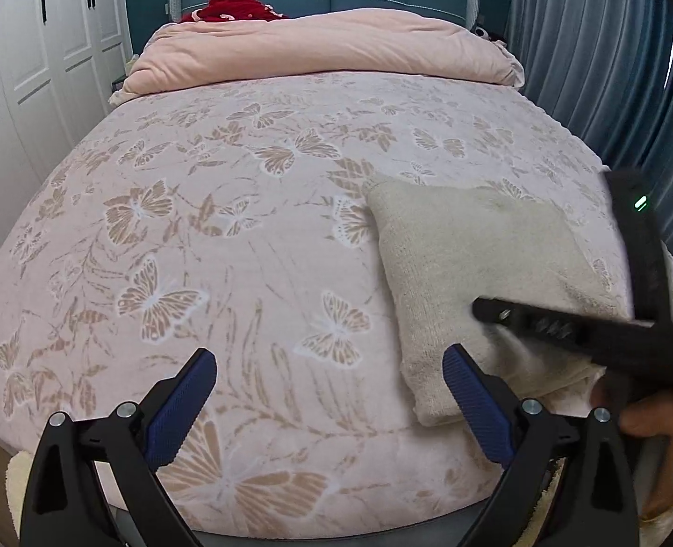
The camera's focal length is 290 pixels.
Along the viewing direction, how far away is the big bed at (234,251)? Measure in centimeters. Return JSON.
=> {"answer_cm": 30.2}
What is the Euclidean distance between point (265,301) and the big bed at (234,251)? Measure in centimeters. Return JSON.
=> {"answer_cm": 7.6}
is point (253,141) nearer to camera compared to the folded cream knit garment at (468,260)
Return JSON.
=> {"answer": false}
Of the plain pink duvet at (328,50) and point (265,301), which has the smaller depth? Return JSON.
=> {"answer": "point (265,301)"}
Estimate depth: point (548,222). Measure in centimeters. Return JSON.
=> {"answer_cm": 27.9}
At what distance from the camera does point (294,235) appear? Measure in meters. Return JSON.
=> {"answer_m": 0.324}
